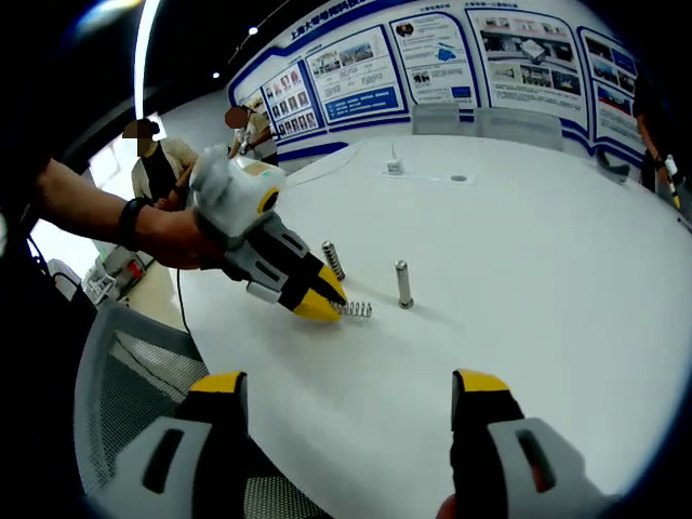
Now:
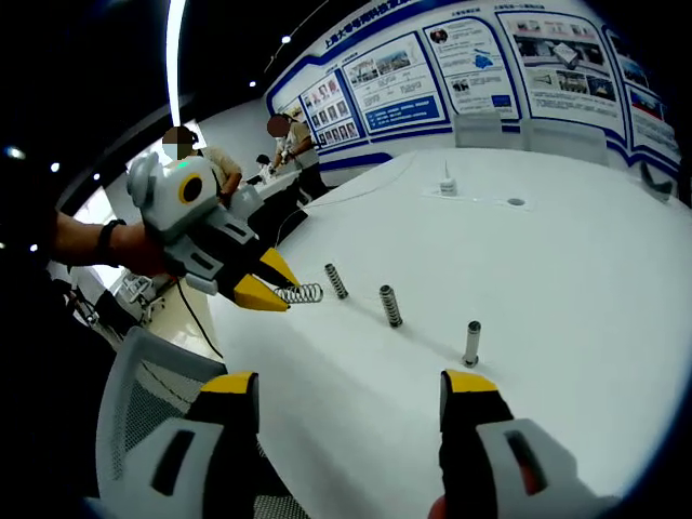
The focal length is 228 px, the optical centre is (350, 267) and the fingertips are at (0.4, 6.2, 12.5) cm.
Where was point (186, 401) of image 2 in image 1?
[153, 373]
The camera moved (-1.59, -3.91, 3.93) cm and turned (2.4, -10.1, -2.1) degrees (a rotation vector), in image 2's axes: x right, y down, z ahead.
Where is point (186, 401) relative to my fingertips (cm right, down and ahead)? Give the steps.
In image 1: (153, 373)
Lens distortion: too large to triangulate
Depth by eye ≈ 19.9 cm
Right of the camera ≈ -21.3 cm
Down from the camera ≈ 17.4 cm
From the fingertips = (right, down, depth) − fingertips = (-21.3, 17.4, 19.9) − (0.4, 6.2, 12.5) = (-21.7, 11.2, 7.4) cm
Between the fingers? no
